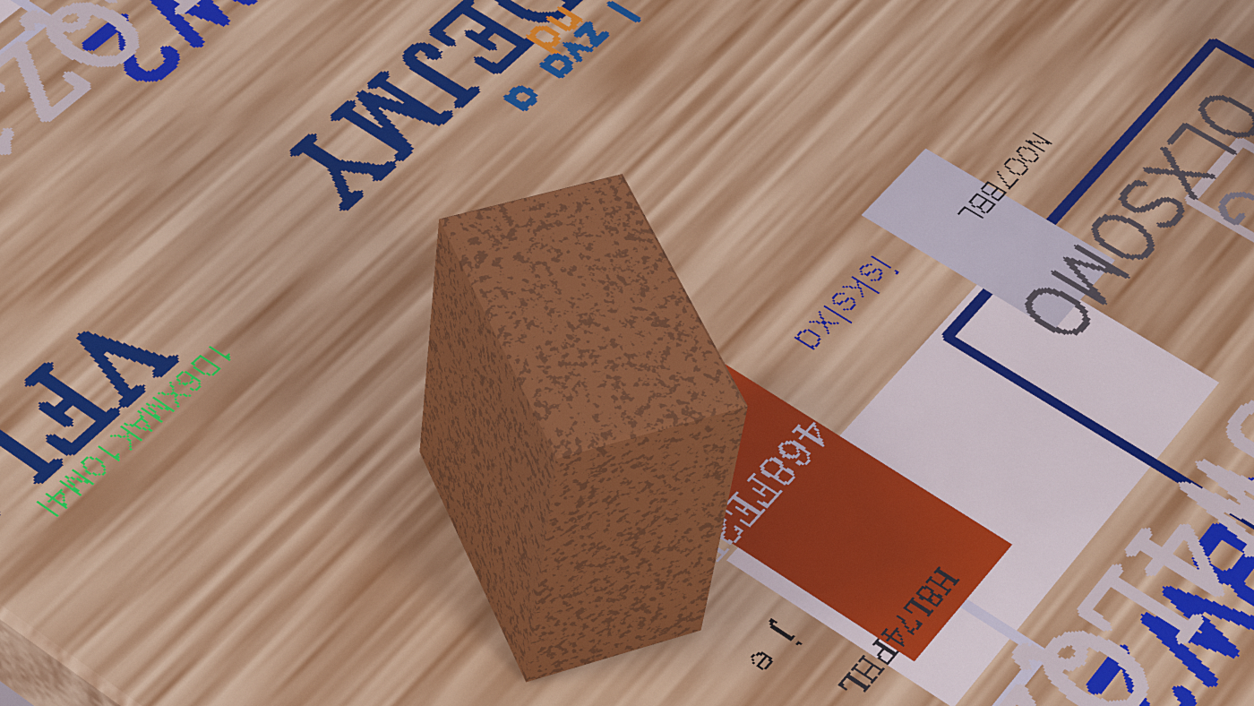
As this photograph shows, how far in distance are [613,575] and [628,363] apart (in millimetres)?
52

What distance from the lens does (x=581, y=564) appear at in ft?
2.23

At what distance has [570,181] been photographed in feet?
2.62

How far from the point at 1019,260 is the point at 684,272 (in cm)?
8.3

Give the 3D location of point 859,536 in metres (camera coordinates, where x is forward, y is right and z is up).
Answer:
(0.741, 0.053, -0.041)

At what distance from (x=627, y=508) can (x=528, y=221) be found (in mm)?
64

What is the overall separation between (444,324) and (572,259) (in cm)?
3.7

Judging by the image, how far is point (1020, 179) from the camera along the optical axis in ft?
2.67

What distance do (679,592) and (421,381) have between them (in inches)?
3.58

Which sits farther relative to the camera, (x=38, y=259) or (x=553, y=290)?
(x=38, y=259)

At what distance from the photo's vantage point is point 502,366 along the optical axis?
664 millimetres

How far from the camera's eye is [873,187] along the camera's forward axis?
80.9 cm

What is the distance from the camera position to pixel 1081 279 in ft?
2.61

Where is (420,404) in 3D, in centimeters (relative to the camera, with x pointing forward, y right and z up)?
(75.2, -4.7, -1.2)

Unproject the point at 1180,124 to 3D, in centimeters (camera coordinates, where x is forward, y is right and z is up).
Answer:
(83.3, 14.1, 5.8)

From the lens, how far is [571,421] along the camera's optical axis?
2.132 ft

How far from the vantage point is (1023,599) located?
0.73 meters

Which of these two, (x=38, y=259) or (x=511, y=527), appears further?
(x=38, y=259)

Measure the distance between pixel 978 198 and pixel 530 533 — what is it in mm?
188

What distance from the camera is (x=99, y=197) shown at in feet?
2.56

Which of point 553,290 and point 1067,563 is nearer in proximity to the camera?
point 553,290
